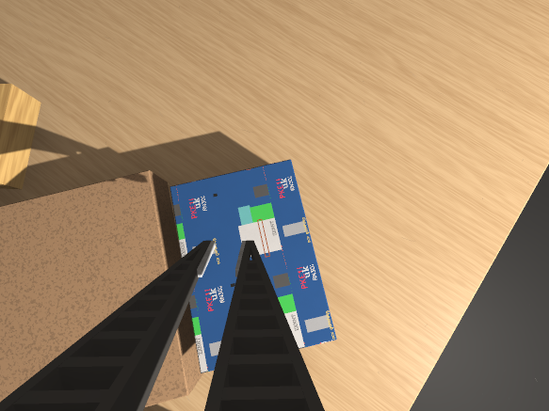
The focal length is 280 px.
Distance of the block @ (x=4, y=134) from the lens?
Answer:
Measured from the camera, the block @ (x=4, y=134) is 25.5 centimetres away.
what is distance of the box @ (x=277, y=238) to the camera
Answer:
The box @ (x=277, y=238) has a depth from the camera of 21.1 centimetres.
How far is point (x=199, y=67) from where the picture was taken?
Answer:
Looking through the camera, point (x=199, y=67) is about 29.5 centimetres away.
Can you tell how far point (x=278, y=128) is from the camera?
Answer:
Point (x=278, y=128) sits 28.0 centimetres from the camera.
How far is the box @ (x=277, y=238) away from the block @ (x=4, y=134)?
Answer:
From the box @ (x=277, y=238) to the block @ (x=4, y=134) it is 26.3 centimetres.
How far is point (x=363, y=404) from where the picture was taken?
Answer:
The distance from the camera to point (x=363, y=404) is 23.3 centimetres.
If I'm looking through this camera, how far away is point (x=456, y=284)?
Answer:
The depth at point (x=456, y=284) is 24.8 centimetres.
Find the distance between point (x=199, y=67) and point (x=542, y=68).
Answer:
The distance of point (x=199, y=67) from point (x=542, y=68) is about 35.6 centimetres.
